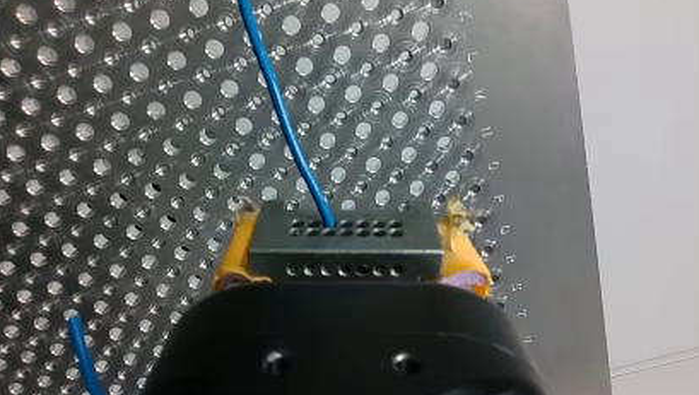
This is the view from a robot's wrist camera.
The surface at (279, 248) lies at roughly 12 cm from the camera.
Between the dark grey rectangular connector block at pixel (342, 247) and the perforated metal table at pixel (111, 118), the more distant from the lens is the perforated metal table.
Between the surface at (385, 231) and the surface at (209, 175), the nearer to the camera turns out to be the surface at (385, 231).
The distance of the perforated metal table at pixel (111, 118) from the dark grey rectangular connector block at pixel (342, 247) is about 20 cm.
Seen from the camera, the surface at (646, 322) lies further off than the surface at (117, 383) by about 81 cm.
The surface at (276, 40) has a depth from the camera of 25 cm.
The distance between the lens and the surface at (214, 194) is 29 cm.
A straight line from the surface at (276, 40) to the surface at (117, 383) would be 24 cm long.
